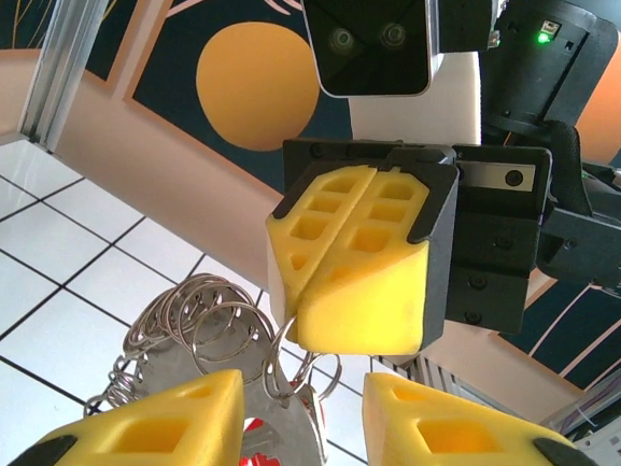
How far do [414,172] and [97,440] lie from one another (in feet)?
0.38

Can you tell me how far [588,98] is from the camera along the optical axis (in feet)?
0.71

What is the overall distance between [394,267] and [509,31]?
0.490 feet

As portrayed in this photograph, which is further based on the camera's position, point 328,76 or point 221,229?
point 221,229

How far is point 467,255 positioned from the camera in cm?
16.4

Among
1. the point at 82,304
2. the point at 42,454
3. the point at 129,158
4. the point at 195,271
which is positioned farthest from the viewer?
the point at 129,158

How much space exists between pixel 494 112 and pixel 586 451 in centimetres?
71.4

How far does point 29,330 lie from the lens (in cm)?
37.5

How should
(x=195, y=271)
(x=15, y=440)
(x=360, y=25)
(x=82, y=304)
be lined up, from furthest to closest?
(x=195, y=271) > (x=82, y=304) > (x=15, y=440) > (x=360, y=25)

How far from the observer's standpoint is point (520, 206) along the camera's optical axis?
0.517 feet

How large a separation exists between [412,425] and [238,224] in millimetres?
636

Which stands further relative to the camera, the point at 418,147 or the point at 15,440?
the point at 15,440

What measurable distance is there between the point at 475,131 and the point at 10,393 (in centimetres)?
38.0

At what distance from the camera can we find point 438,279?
0.423 ft

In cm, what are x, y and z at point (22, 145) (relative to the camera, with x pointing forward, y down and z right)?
(56.6, -11.9, -39.4)

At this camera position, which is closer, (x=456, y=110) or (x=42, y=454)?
(x=42, y=454)

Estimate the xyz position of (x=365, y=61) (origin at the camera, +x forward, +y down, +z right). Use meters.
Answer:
(0.150, -0.060, 0.019)

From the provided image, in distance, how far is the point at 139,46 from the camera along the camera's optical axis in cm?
59.4

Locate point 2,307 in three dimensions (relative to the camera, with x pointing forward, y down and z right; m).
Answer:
(0.377, 0.068, -0.282)

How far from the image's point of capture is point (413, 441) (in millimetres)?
63

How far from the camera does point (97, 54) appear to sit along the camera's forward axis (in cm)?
60.3

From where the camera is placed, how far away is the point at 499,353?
742 millimetres

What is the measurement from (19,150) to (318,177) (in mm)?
574
